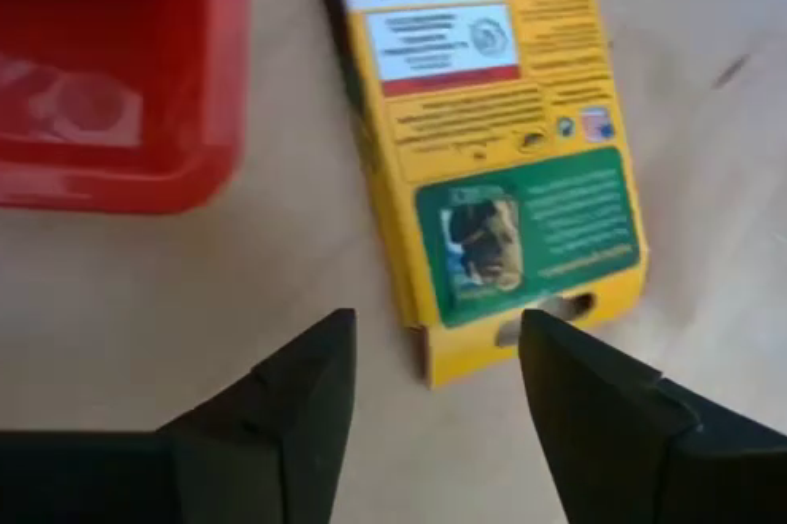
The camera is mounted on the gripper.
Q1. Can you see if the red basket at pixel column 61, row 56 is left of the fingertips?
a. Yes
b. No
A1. a.

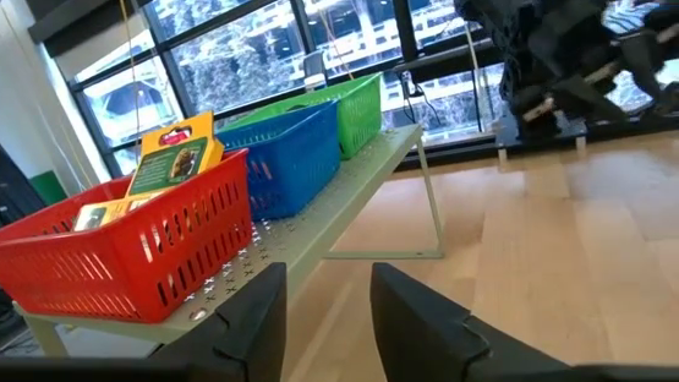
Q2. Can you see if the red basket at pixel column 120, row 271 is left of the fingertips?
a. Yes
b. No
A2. a.

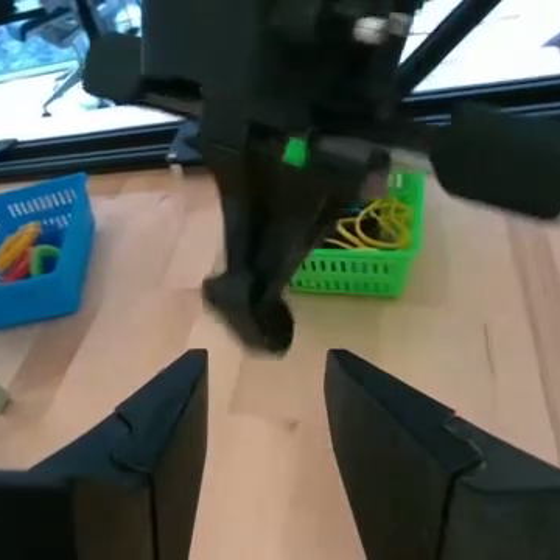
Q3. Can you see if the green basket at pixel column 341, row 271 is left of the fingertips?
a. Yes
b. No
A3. b.

